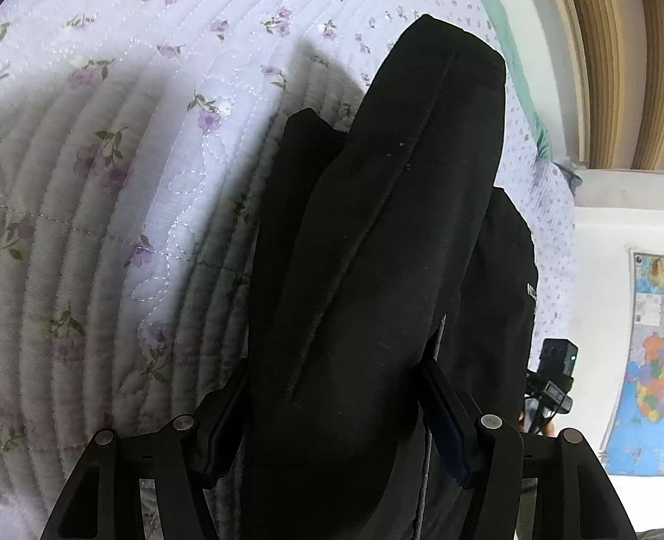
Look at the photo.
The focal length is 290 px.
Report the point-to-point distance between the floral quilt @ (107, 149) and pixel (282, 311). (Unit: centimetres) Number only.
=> 9
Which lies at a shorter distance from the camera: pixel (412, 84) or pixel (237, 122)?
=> pixel (412, 84)
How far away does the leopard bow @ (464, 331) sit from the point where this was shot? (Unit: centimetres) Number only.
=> not in the image
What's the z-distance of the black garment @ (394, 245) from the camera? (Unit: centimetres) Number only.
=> 9
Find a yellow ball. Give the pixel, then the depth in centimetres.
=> no yellow ball in this image
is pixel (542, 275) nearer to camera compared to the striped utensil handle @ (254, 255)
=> striped utensil handle not visible
